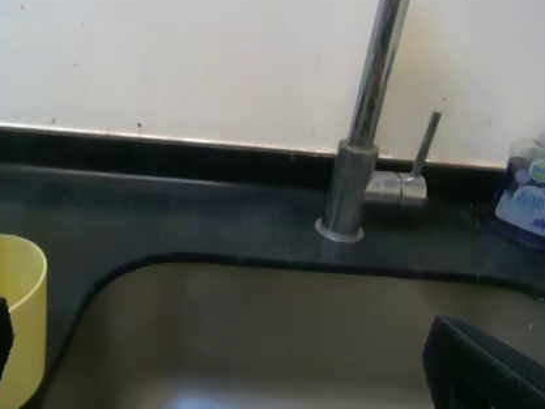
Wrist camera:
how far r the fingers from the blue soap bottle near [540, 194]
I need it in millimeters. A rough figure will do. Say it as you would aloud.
Four hundred thirty-two millimetres.
